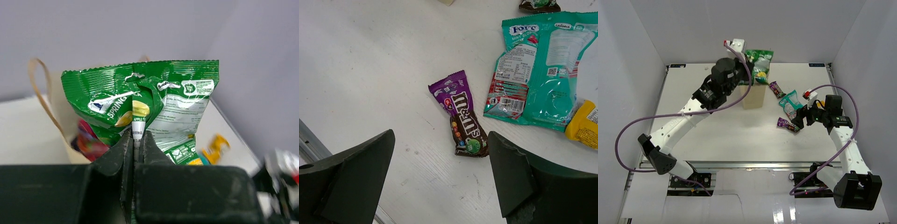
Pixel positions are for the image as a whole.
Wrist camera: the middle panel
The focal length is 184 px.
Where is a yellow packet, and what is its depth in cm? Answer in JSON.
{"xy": [583, 124], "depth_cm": 24.0}
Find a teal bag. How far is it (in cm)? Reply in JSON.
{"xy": [537, 74], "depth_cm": 25.4}
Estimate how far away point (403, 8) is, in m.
0.321
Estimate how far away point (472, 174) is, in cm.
28.0
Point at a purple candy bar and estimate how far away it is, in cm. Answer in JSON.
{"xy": [462, 121], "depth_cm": 26.1}
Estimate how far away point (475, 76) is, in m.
0.293
